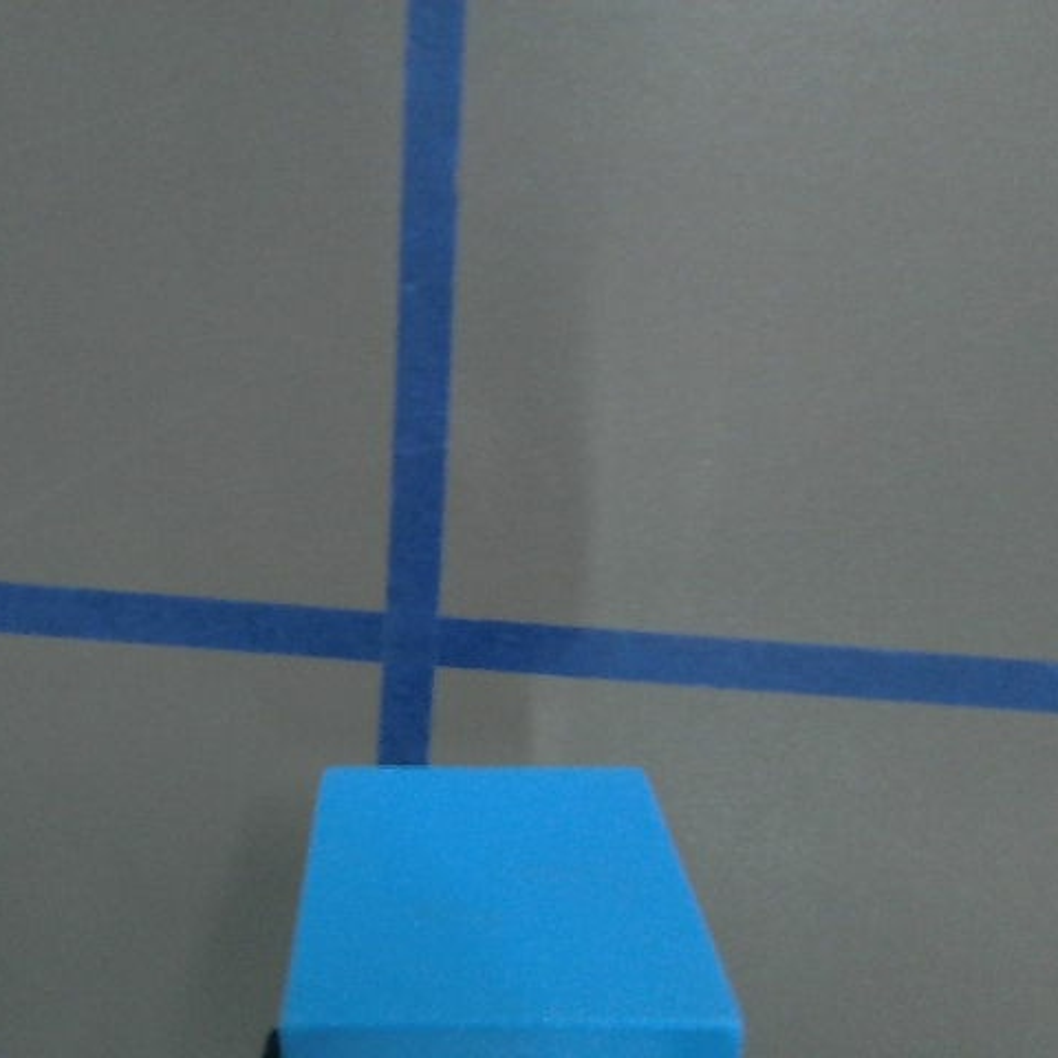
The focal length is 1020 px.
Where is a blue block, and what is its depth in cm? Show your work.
Position in the image: (497, 913)
Opposite edges: (300, 912), (699, 912)
Span in the image = 699 - 300 = 399 px
Actual span ≈ 4.7 cm
Depth = focal length × actual span / span in the image = 1020 × 4.7 / 399 = 12.0 cm
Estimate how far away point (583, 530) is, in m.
0.188
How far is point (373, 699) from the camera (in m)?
0.194
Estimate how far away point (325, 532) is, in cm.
18.9
